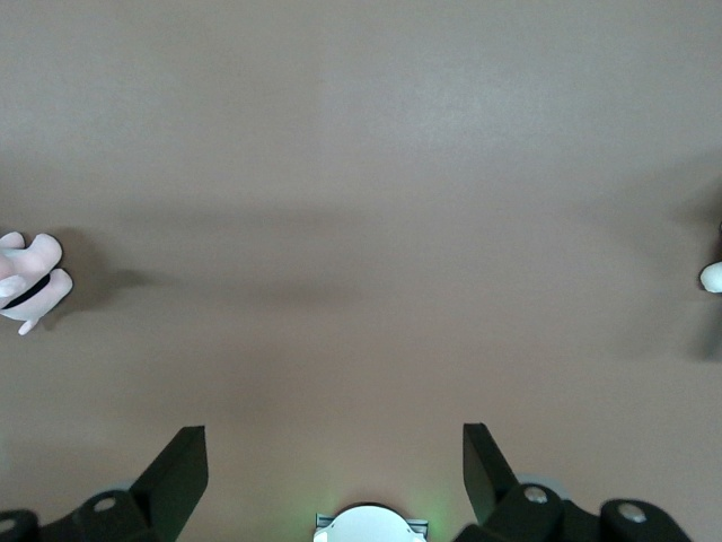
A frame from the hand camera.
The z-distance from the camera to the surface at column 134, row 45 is 53.9 centimetres.
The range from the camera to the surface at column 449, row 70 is 53.3 centimetres.
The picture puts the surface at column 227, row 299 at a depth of 62.3 centimetres.
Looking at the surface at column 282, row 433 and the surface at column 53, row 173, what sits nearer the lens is the surface at column 53, row 173.
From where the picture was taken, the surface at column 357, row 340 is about 63.2 centimetres away.
